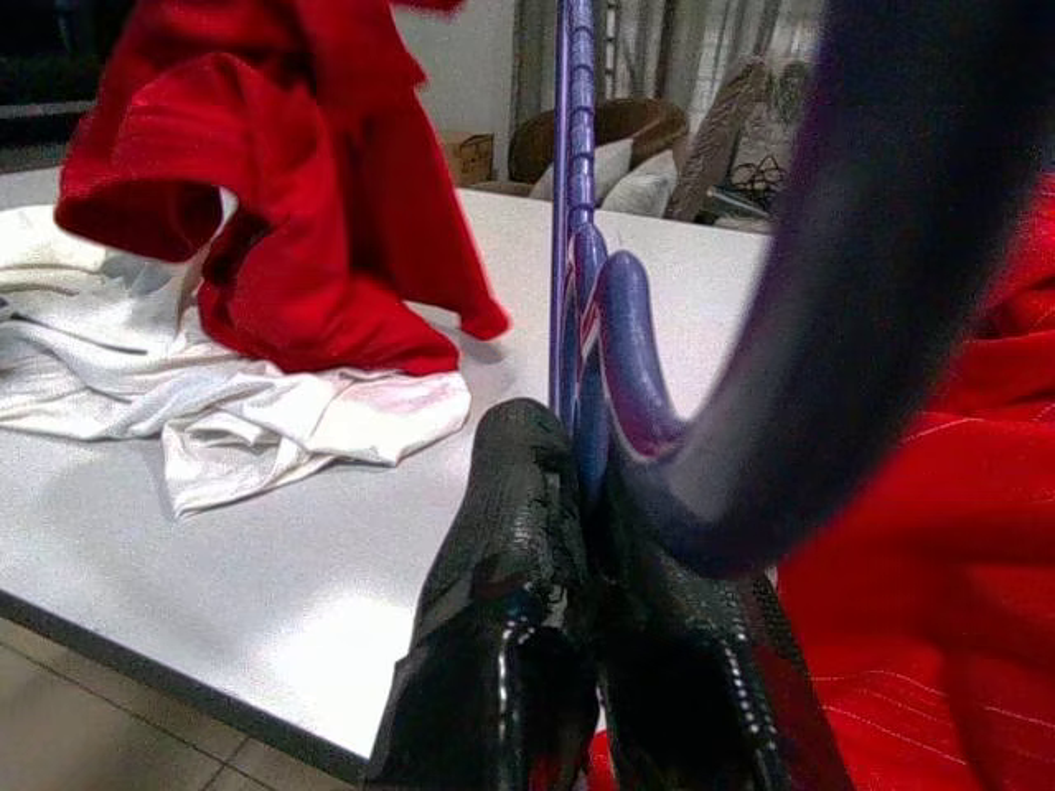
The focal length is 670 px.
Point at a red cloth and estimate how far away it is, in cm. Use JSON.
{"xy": [281, 102], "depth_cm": 29.6}
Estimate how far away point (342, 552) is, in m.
0.253
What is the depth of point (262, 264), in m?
0.311
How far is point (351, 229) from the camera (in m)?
0.357
